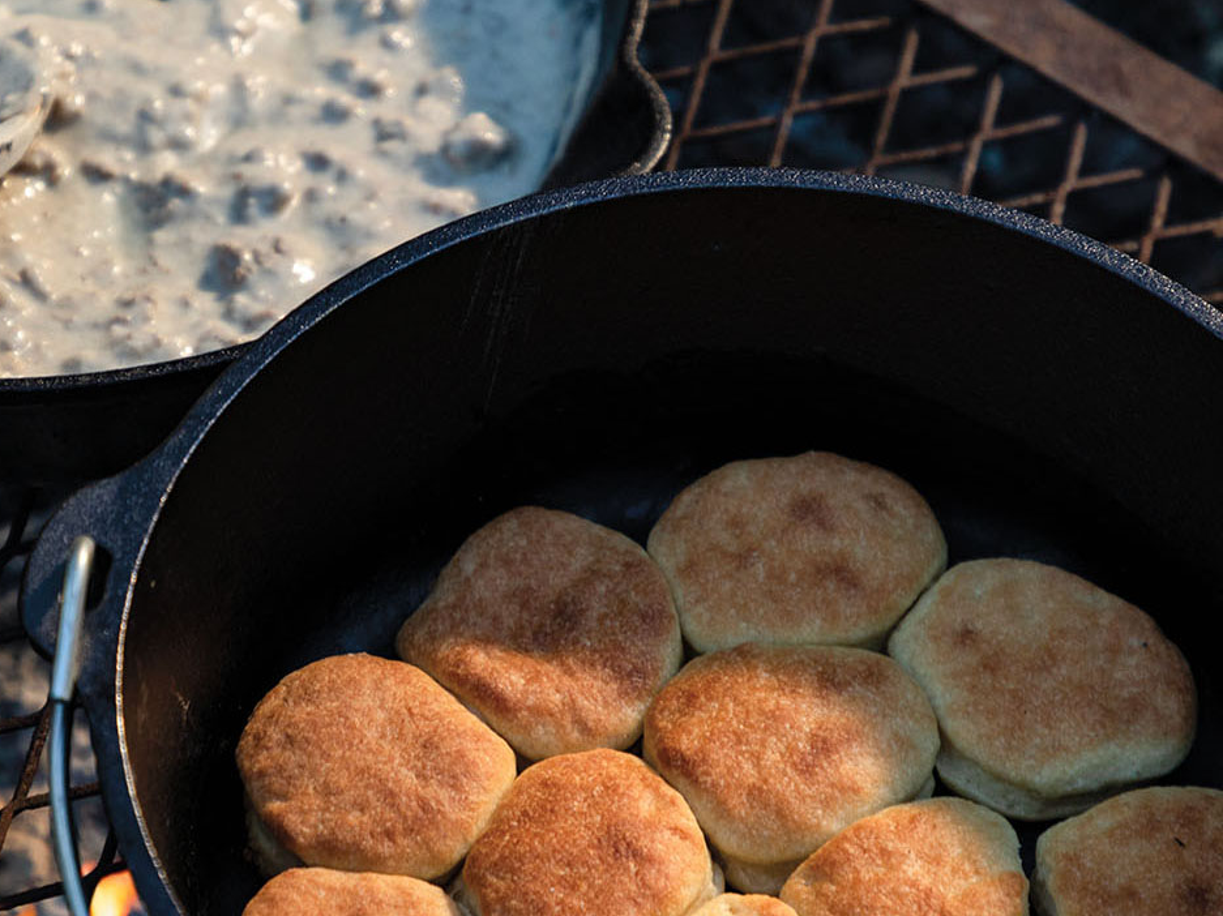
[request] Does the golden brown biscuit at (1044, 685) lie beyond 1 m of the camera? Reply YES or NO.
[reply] NO
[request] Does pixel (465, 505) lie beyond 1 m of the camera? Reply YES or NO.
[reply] NO
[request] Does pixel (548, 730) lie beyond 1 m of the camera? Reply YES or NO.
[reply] NO
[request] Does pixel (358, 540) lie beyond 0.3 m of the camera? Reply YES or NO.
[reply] YES
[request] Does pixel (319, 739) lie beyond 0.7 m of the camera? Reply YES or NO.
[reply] NO
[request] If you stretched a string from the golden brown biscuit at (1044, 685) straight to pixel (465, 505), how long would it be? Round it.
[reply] 0.14 m
